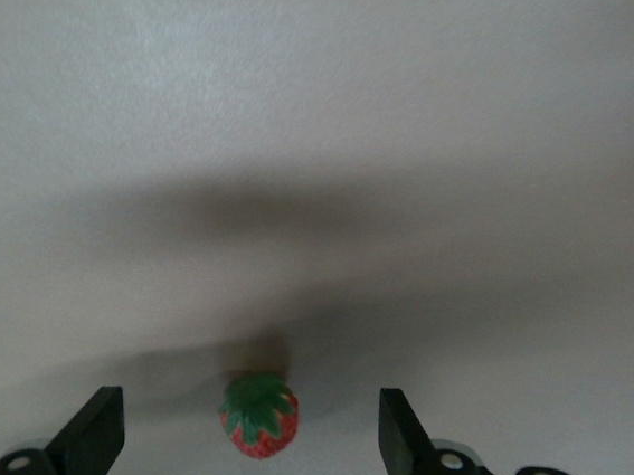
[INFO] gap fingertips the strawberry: 0.2 inches
